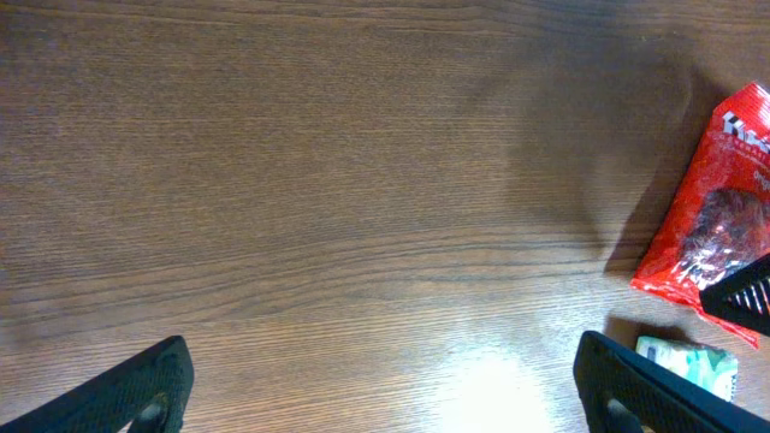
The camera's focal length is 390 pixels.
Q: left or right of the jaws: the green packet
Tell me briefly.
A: I'd say right.
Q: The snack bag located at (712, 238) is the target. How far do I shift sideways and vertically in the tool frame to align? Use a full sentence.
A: It's 0.230 meters to the right and 0.061 meters down in the gripper's frame.
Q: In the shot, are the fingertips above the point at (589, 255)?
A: No.
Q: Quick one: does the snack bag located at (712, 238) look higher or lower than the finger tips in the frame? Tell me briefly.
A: The snack bag located at (712, 238) is higher in the frame.
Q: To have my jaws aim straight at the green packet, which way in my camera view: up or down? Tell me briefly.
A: It's down.
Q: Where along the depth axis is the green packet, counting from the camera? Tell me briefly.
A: The camera is 0.281 meters from the green packet.
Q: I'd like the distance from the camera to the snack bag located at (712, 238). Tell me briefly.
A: Looks like 0.271 meters.
